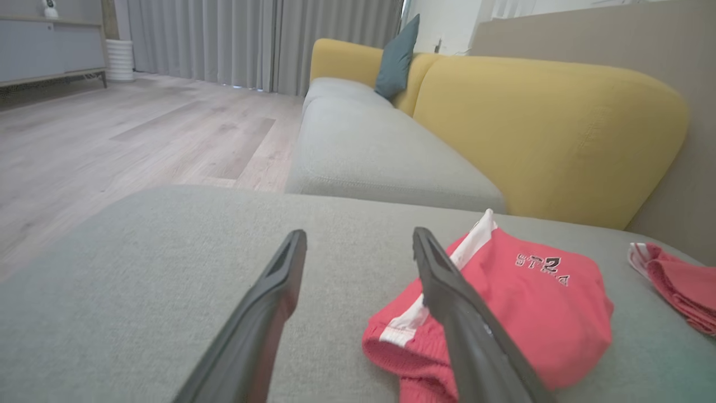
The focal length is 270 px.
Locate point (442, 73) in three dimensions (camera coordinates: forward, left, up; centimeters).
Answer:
(127.1, -39.7, 65.8)

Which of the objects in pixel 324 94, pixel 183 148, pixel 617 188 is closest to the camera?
pixel 617 188

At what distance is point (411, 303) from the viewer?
215 millimetres

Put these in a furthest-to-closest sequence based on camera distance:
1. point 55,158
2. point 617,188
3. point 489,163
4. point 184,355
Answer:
point 55,158 > point 489,163 > point 617,188 > point 184,355

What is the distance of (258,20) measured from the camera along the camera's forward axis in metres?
2.99

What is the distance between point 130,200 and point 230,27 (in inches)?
138.95

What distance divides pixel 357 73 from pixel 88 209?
2333mm

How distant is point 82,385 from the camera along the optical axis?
0.16 m

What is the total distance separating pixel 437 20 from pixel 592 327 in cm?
257.3

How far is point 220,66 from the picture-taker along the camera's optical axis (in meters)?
3.17

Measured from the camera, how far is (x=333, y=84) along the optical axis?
2000mm

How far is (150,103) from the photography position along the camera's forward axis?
2.04m

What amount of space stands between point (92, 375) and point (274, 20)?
12.229 feet

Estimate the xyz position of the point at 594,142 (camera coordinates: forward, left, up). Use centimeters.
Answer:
(57.2, -50.9, 15.4)

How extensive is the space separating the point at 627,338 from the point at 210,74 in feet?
13.11

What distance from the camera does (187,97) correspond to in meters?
2.38

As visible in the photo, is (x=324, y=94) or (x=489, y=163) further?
(x=324, y=94)

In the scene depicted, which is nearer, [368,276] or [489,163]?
[368,276]

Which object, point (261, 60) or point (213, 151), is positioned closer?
point (213, 151)

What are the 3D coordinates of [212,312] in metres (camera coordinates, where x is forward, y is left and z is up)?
(0.222, 0.119, -0.081)

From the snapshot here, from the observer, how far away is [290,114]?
2.51 meters

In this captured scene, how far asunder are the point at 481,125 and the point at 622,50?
45.2cm

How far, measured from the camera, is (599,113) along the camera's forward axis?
557 millimetres
